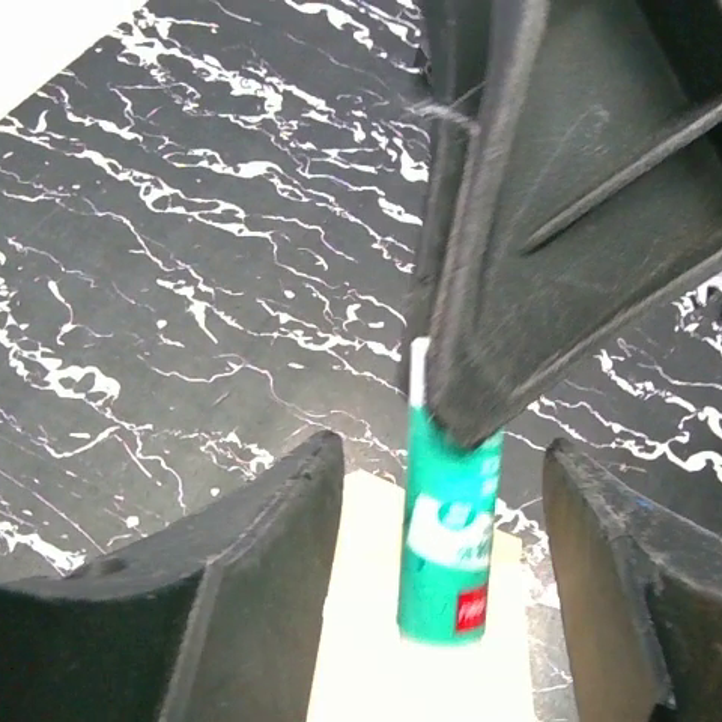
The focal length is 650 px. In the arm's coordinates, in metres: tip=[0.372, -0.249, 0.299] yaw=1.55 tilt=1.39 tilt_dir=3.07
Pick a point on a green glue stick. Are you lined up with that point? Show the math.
Green glue stick: at (447, 549)
Where the gripper would land if lowered straight down: (439, 444)
Offset right in the picture ≈ -0.002 m
Offset up in the picture ≈ -0.027 m
Picture right, in the arm's axes = (cos(yaw), sin(yaw)) = (cos(1.55), sin(1.55)) = (0.021, 1.000)
Picture up, in the arm's axes = (-sin(yaw), cos(yaw)) = (-1.000, 0.021)
Move = offset right × picture right + offset up × picture up = -0.002 × (0.021, 1.000) + (-0.027) × (-1.000, 0.021) = (0.027, -0.003) m
Target = tip + move = (0.372, -0.249) + (0.027, -0.003) = (0.399, -0.252) m
Length of the move = √(0.027² + (-0.003)²) = 0.027 m
Lined up (within 0.02 m)? 0.027 ≥ 0.02, so no
